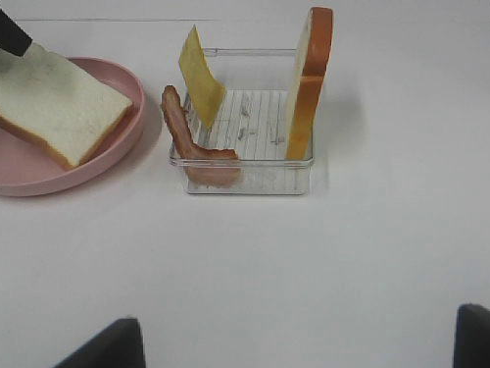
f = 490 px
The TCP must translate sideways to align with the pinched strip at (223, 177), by 5.7 cm left.
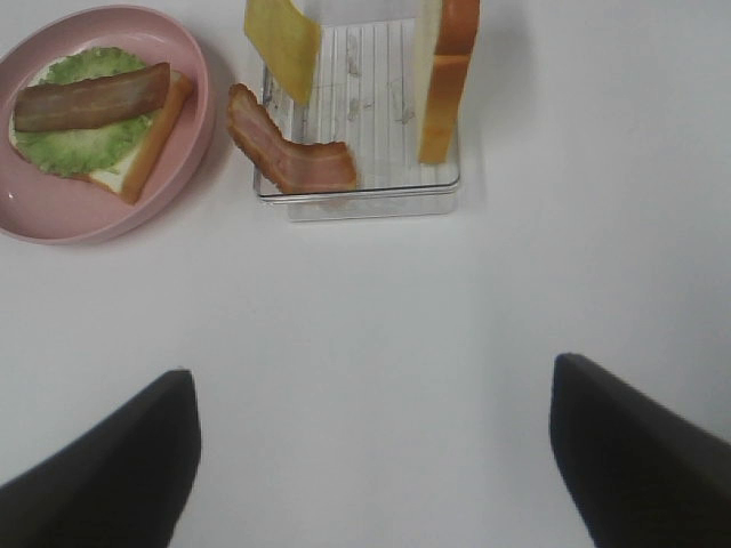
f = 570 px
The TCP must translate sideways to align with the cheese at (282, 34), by 5.2 cm left.
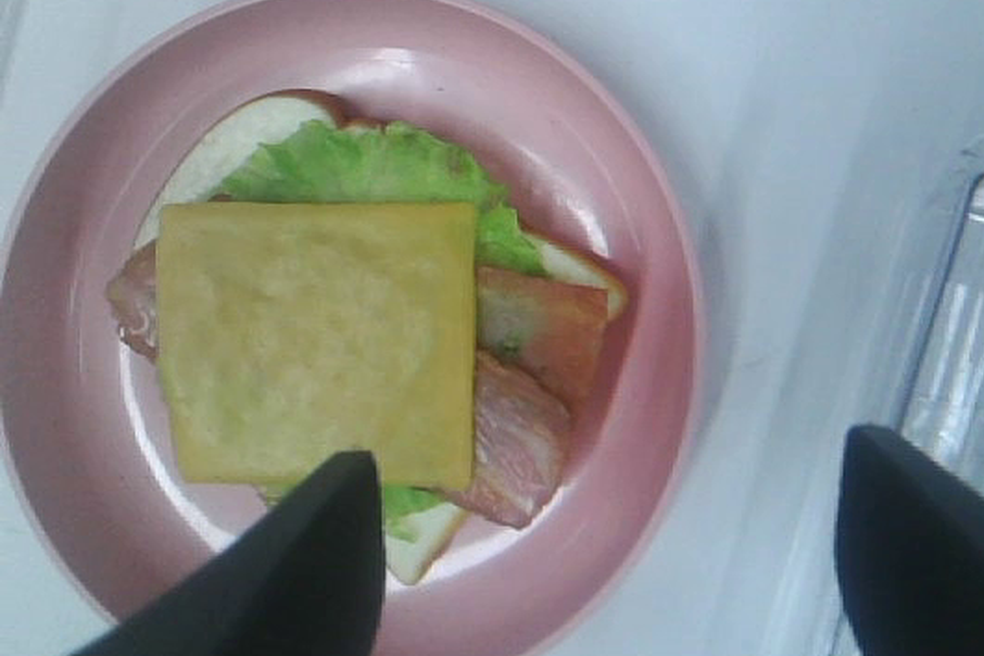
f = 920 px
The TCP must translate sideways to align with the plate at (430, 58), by 4.6 cm left.
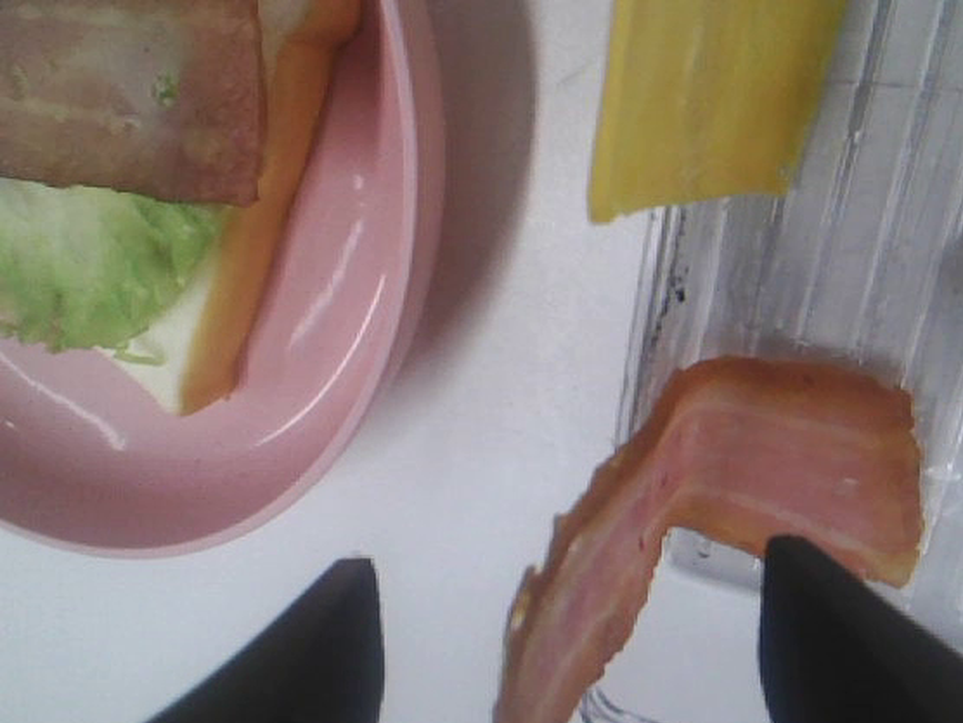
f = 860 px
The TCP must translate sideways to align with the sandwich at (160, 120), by 7.7 cm left.
